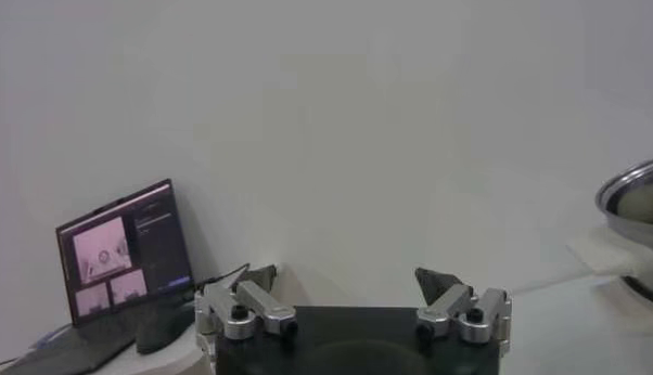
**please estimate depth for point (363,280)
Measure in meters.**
0.721

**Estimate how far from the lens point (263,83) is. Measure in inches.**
28.3

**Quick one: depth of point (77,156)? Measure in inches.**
33.8

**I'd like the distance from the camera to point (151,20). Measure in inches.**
29.9

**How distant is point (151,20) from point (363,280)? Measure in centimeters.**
70.7

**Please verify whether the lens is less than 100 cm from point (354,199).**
yes

